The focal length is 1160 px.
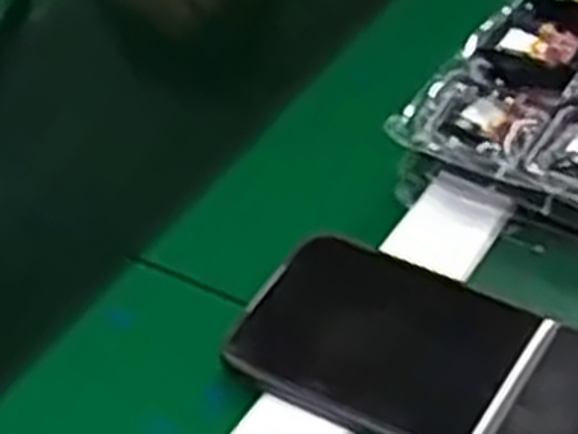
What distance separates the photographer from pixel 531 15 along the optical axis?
1.782ft

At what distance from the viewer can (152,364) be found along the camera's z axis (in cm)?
49.2

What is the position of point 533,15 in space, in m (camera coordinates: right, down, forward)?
(0.116, -0.096, 0.543)

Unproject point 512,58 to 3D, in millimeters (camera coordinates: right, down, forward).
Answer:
(101, -72, 519)

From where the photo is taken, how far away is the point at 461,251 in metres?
0.520

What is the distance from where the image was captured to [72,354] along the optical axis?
1.627 feet

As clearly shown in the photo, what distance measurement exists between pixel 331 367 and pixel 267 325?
32mm

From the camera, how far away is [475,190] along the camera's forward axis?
1.633 ft

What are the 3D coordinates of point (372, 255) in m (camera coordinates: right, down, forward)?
(0.035, 0.016, 0.482)

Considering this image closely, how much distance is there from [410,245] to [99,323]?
0.145 meters

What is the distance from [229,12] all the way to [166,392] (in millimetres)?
1517

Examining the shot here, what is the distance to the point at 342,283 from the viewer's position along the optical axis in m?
0.471

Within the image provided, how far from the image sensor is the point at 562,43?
52.3 cm

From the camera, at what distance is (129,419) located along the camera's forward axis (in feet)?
1.591

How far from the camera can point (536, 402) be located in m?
0.418
